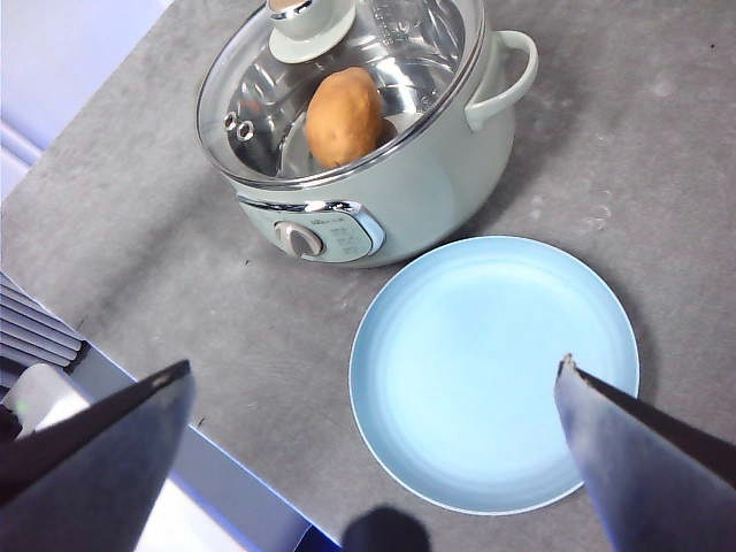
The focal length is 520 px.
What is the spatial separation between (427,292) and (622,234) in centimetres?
15.4

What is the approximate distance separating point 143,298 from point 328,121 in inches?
11.39

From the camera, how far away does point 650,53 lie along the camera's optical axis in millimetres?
456

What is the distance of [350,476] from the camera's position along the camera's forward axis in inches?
15.15

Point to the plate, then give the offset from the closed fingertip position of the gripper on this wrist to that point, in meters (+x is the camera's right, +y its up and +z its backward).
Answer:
(496, 368), offset (0.086, -0.043, -0.243)

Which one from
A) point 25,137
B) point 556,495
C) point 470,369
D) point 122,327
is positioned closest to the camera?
point 556,495

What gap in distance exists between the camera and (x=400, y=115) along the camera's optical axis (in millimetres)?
509

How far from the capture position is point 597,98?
1.494ft

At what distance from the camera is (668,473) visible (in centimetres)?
9.1

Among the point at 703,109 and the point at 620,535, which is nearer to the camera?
the point at 620,535

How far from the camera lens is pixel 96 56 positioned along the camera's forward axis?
1195 millimetres

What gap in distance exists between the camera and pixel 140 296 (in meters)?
0.554

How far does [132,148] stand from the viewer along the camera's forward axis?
27.15 inches

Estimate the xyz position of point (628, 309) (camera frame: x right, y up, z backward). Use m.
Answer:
(0.176, -0.025, -0.366)

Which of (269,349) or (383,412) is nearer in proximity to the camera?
(383,412)

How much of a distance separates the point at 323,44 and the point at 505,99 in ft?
0.435

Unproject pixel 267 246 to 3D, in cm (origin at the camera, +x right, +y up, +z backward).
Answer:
(-11.0, 2.8, -52.1)

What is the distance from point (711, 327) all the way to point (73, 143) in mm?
810
